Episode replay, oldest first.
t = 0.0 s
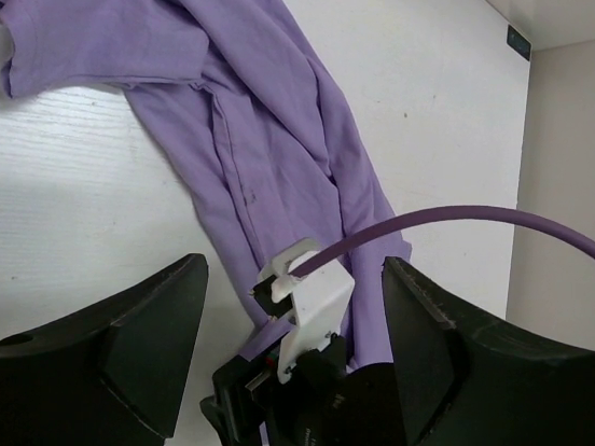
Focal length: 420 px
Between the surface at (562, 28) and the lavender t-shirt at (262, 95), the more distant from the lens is the surface at (562, 28).
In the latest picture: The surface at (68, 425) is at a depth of 6.8 centimeters.
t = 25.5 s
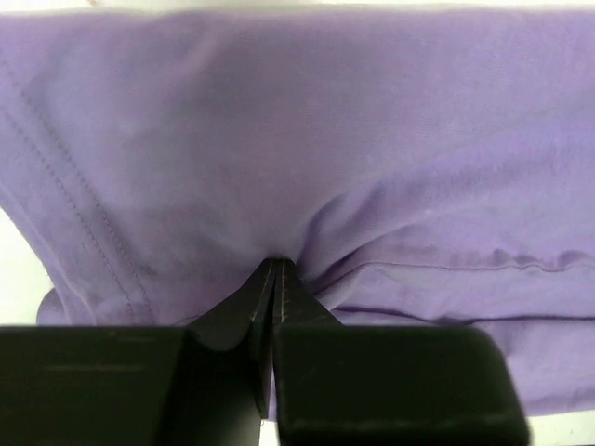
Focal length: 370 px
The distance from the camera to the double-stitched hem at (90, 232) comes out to 13.8 centimeters.
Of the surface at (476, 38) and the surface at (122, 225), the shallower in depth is the surface at (476, 38).
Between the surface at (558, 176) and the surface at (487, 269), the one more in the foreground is the surface at (558, 176).
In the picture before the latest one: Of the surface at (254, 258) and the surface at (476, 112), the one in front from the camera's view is the surface at (254, 258).
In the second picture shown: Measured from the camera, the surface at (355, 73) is 10.8 centimeters away.
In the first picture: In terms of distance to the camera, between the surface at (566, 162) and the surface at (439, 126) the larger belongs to the surface at (566, 162).
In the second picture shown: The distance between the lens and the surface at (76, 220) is 13.4 centimeters.
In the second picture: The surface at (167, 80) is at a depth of 10.9 centimeters.
